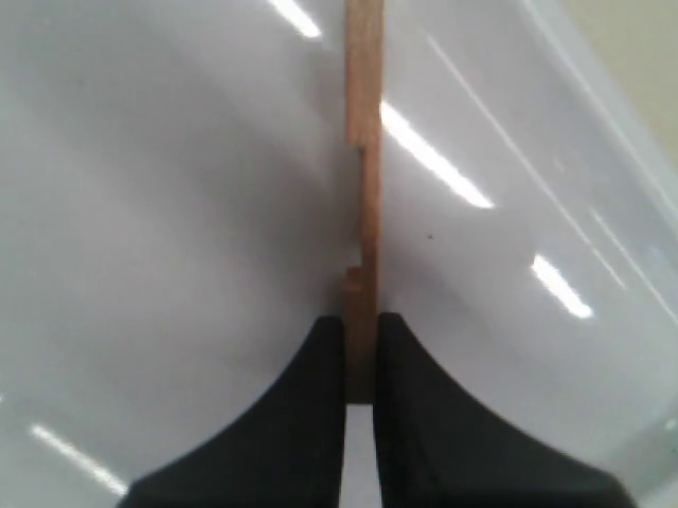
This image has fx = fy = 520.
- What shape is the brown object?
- Long and thin, with a notch
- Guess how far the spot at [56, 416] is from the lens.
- ~5.0 in
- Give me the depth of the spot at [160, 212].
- ~4.5 in
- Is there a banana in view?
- No, there is no banana in view.
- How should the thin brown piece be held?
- Gently, without bending it
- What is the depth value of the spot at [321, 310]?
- ~4.9 in
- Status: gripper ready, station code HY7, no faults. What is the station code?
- HY7
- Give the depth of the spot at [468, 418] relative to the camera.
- ~2.9 in
